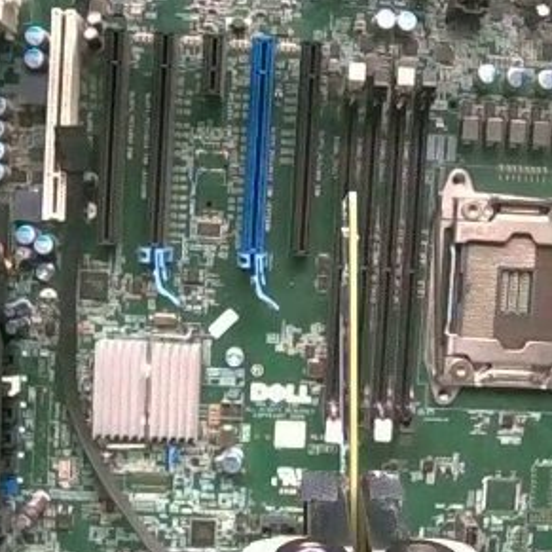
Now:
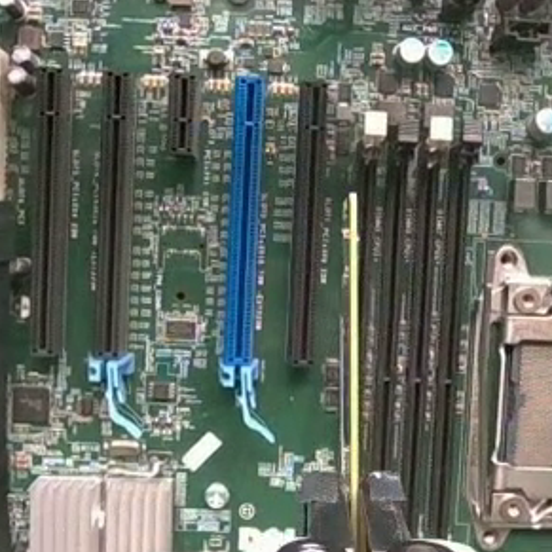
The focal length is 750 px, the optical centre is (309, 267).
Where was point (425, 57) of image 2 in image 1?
[396, 25]
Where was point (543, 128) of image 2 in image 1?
[484, 79]
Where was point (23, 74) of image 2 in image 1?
[95, 33]
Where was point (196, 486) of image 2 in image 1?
[218, 350]
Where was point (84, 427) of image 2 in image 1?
[134, 303]
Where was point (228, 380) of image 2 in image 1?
[245, 263]
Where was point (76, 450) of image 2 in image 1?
[128, 321]
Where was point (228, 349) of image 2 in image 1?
[245, 244]
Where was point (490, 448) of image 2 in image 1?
[443, 324]
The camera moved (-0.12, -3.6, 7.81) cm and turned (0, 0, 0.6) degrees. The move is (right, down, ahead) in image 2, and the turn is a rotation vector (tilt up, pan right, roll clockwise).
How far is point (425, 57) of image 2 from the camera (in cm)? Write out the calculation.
In image 1: (396, 25)
Lens distortion: small
Without the rotation = (396, 25) rotated by (0, 0, -0.6) degrees = (393, 24)
Parallax in y = 24 - 57 = -33 px
Pixels from centre = 24 - 267 = -243 px
Depth = (focal length * move down - pixels from centre * move ahead) / parallax = (750 * (-3.6) - (-243) * 7.81) / (-33) = (-2700 - (-1897.83)) / (-33) = -802.17 / (-33) = 24.3 cm
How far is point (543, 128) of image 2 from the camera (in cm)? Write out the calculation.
In image 1: (484, 79)
Lens distortion: small
Without the rotation = (484, 79) rotated by (0, 0, -0.6) degrees = (482, 77)
Parallax in x = 482 - 543 = -61 px
Pixels from centre = 482 - 309 = 173 px
Depth = (focal length * move right - pixels from centre * move ahead) / parallax = (750 * (-0.12) - 173 * 7.81) / (-61) = (-90 - 1351.13) / (-61) = -1441.13 / (-61) = 23.6 cm
